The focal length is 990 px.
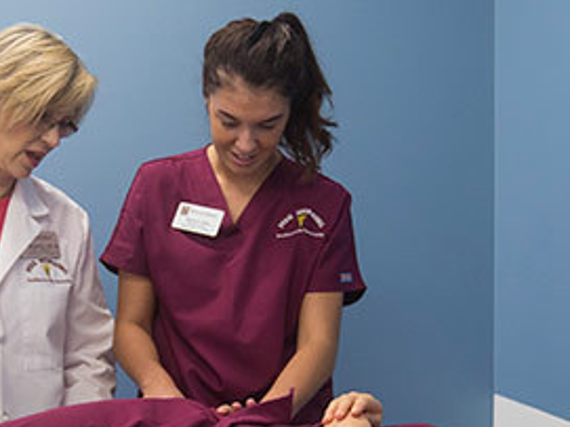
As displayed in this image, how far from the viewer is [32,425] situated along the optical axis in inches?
56.2

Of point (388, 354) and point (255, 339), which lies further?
point (388, 354)

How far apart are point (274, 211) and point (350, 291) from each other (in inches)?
9.4

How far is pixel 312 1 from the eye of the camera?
251 centimetres

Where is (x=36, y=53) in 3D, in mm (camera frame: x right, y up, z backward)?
(-448, 289, -1770)

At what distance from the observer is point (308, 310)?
80.8 inches

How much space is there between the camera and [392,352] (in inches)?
100

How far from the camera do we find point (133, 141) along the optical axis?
2445 mm

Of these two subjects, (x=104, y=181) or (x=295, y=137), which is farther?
(x=104, y=181)

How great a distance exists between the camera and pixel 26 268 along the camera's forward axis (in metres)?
1.89

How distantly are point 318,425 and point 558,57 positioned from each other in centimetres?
114

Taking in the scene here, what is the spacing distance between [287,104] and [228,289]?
387 mm

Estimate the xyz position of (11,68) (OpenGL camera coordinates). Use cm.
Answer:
(-49, 26, -175)

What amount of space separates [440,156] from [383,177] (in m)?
0.15

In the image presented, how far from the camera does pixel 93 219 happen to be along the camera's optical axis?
8.00 ft

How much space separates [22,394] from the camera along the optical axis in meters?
1.86

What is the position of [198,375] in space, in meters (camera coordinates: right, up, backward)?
(-0.18, -0.33, -2.01)

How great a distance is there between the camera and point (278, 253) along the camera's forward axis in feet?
6.63

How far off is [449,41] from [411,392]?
883 millimetres

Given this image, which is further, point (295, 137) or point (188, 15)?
point (188, 15)

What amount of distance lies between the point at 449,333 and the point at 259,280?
75 centimetres
